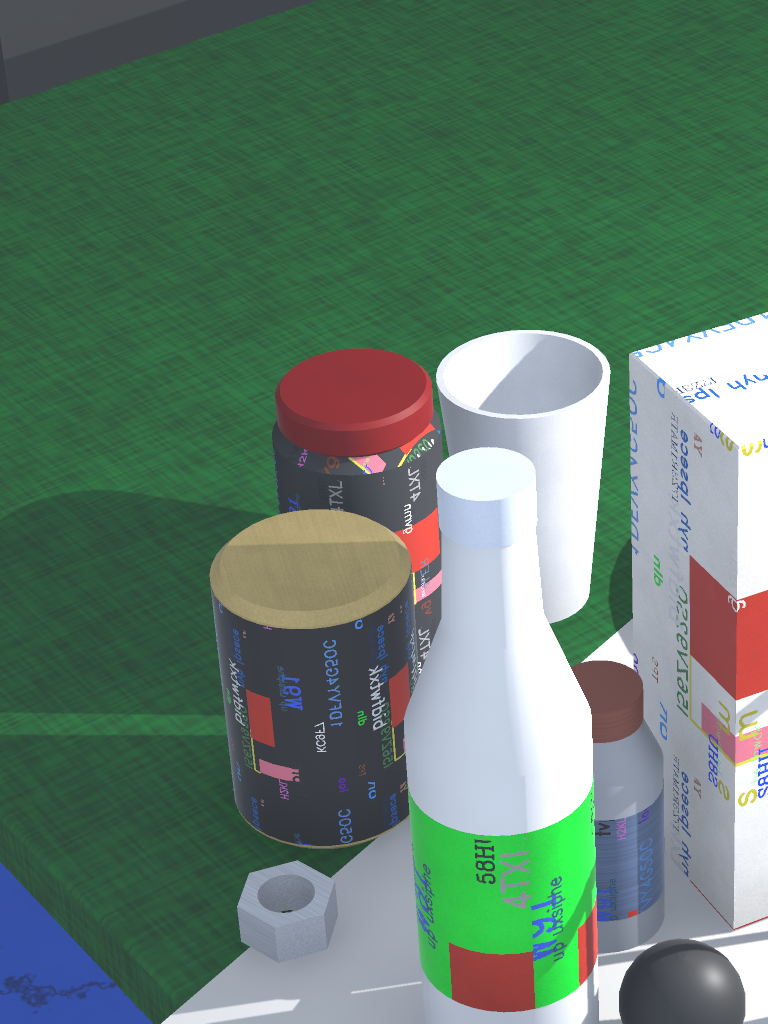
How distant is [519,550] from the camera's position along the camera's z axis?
0.856 m

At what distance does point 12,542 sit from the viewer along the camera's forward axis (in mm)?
1260

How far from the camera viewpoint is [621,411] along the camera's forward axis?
1.322 metres

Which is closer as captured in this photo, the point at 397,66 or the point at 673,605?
the point at 673,605

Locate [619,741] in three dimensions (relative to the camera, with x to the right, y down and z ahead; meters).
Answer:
(0.081, 0.079, 0.973)

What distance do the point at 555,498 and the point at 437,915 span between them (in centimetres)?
26.3

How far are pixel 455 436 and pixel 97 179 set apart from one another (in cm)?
48.0

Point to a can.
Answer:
(317, 675)

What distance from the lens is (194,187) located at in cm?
154.2

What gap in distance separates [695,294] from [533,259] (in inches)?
3.56

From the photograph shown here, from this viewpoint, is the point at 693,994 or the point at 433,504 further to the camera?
the point at 433,504

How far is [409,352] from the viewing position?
1.379 meters

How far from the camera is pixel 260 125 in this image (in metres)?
1.602

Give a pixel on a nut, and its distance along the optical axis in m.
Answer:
(290,926), 1.012 m

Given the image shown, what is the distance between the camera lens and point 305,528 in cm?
105.5

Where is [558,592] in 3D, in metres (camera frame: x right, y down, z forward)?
(0.072, 0.033, 1.175)

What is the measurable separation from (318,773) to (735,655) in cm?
17.7

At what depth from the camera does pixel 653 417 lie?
3.145ft

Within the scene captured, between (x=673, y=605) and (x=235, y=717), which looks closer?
(x=673, y=605)
